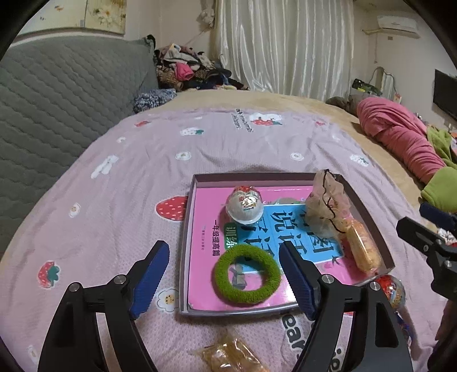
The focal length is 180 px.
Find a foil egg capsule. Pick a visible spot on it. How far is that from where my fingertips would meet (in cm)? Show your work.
Where the fingertips would meet: pixel (225, 241), depth ≈ 13.1 cm
Foil egg capsule: pixel (244, 204), depth ≈ 22.9 cm
Forward = object depth − fingertip depth = 22.9 − 13.1 = 9.8 cm
Right of the fingertips ≈ 2.4 cm
Down from the fingertips ≈ -2.3 cm
Distance = √(forward² + right² + down²) = √(9.8² + 2.4² + (-2.3)²) = 10.3 cm
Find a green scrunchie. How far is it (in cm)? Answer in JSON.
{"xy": [247, 277], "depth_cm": 20.1}
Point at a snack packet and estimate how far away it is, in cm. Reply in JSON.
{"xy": [361, 247], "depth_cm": 18.4}
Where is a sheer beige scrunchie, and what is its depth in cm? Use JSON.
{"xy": [328, 204], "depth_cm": 23.3}
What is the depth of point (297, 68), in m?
1.868
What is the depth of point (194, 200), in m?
0.293
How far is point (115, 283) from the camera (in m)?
0.065
